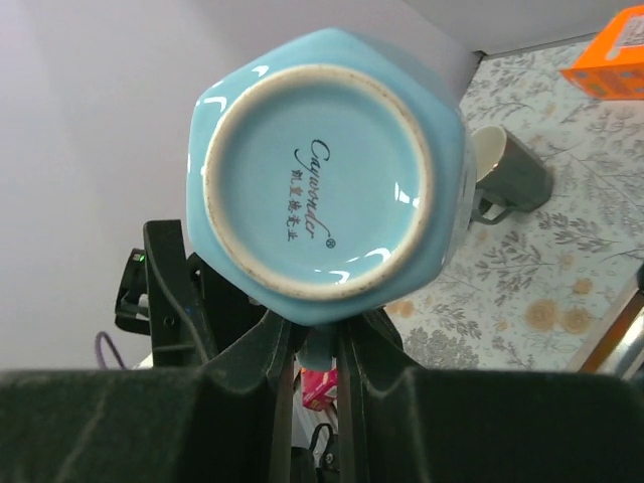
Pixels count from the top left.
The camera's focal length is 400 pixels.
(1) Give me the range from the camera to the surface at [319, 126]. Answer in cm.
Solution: About 8.7cm
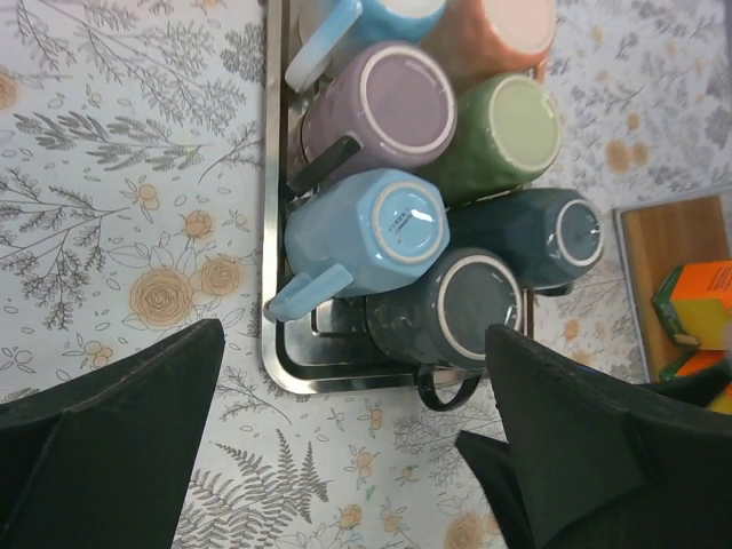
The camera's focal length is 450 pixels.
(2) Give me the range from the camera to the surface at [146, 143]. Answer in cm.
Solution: About 30.2cm
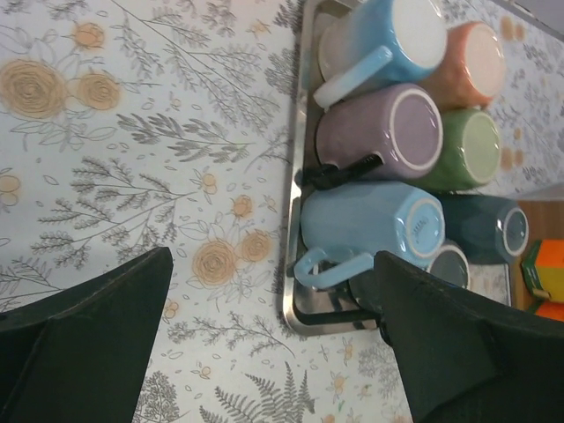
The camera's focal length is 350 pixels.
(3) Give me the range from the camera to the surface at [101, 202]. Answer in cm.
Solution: About 25.3cm
